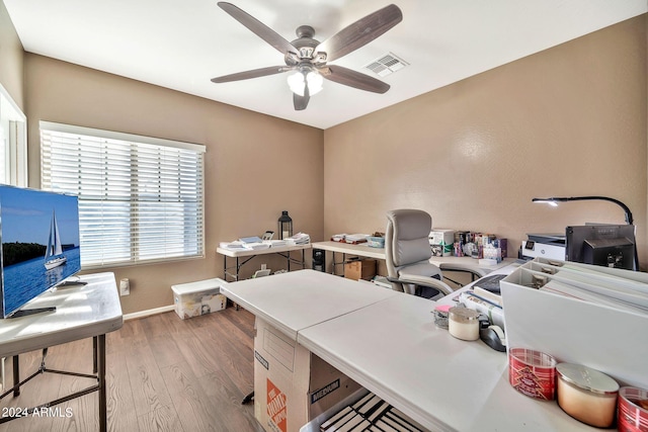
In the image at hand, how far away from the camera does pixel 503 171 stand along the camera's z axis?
2.60m

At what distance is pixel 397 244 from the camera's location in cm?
202

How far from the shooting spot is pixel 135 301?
2.89 meters

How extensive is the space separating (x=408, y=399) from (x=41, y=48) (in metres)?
3.62

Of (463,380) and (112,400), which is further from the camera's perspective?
(112,400)

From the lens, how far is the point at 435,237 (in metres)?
2.88

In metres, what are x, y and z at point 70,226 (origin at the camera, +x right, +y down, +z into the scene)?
(-1.61, 0.06, 1.69)

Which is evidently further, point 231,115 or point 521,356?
point 231,115

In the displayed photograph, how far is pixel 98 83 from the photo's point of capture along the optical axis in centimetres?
266

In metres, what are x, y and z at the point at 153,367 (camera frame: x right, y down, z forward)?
(-1.28, 1.14, 2.01)

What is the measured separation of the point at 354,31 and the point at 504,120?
184 cm

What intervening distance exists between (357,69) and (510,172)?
69.8 inches

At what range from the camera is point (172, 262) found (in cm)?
312

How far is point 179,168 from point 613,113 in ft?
13.3

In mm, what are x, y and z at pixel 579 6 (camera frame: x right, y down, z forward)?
(1761, -1444, 1843)

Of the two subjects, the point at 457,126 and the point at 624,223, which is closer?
the point at 624,223

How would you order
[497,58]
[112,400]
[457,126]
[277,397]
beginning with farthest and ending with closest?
[457,126], [497,58], [112,400], [277,397]

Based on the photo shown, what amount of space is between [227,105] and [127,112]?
3.64 feet

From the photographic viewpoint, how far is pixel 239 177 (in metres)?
3.62

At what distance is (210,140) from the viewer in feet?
11.0

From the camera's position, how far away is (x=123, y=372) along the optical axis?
194cm

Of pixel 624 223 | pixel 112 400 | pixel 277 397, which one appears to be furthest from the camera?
pixel 624 223

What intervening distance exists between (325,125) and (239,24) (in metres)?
2.50
